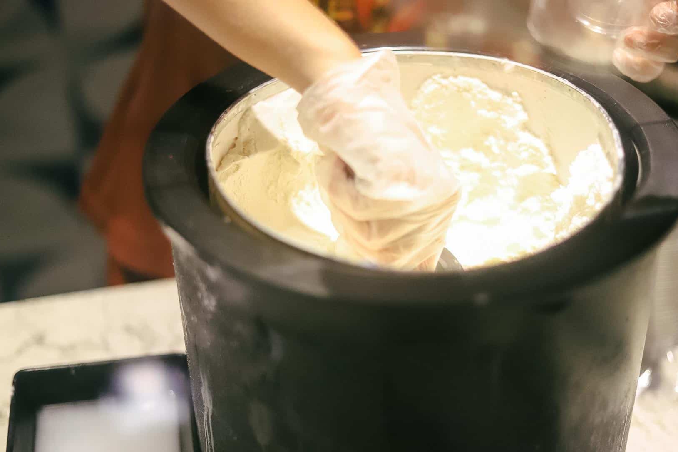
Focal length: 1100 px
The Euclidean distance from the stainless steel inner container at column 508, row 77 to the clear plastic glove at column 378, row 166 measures 5.5 inches.
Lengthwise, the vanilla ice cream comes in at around 9.6 inches.
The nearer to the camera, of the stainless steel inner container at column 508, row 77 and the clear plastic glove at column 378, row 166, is the clear plastic glove.
